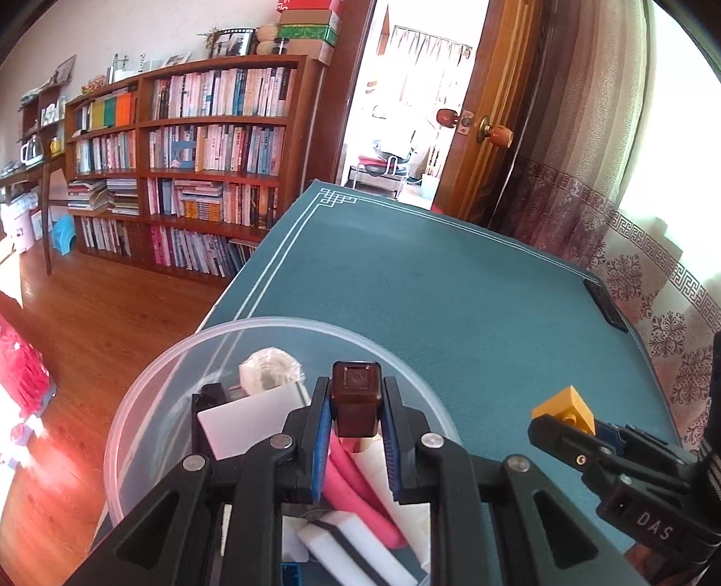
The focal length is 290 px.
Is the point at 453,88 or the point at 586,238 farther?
the point at 453,88

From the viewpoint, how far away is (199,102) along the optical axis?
89.4 centimetres

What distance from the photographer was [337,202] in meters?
0.52

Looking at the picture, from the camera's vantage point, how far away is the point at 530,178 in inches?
30.82

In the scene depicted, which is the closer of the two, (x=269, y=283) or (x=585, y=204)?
(x=269, y=283)

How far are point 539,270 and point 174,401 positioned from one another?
62.1 cm

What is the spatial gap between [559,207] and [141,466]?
91.7 centimetres

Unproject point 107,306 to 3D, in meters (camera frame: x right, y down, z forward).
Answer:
(-1.269, 0.039, 1.031)

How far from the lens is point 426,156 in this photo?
12.308 feet

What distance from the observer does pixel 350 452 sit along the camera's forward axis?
0.16 meters

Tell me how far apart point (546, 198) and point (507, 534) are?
889mm

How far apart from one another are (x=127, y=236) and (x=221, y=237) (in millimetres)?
687

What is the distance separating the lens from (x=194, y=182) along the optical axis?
3.586ft

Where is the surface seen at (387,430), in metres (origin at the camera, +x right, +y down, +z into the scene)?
(0.009, 0.045, 0.088)

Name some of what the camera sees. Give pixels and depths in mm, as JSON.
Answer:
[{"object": "teal worktop", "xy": [431, 283], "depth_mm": 371}]

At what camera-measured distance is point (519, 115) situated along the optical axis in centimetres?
77.4

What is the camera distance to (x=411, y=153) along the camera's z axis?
101.30 inches

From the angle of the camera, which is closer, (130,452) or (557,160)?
(130,452)
